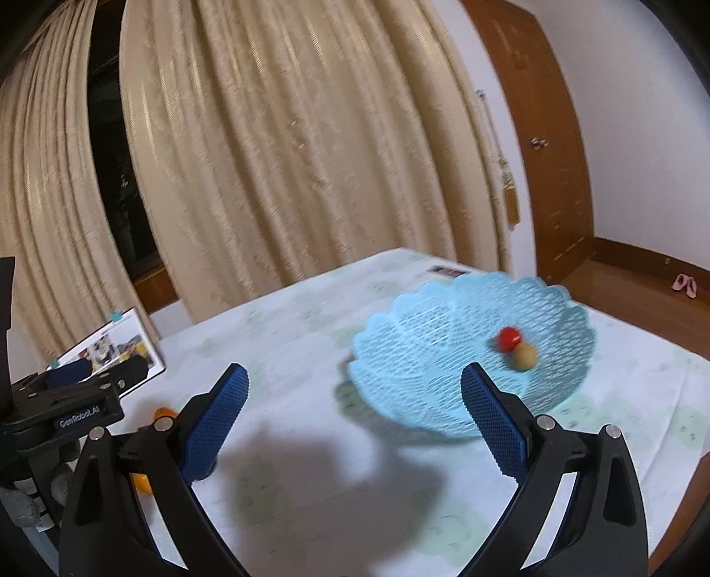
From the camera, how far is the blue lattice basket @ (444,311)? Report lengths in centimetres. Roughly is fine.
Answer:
The depth is 30 centimetres.
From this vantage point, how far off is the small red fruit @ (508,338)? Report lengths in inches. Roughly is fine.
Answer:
Around 9 inches.
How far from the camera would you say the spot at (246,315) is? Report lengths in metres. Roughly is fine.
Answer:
Roughly 0.55 metres from the viewpoint.
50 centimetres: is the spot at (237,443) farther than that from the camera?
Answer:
No.
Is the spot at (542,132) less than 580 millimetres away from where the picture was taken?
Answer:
No.
